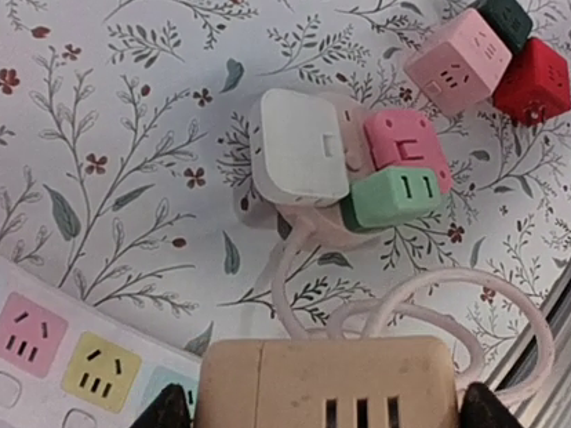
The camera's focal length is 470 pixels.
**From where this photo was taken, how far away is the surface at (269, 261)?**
approx. 12 in

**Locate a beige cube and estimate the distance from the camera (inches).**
(327, 412), 3 in

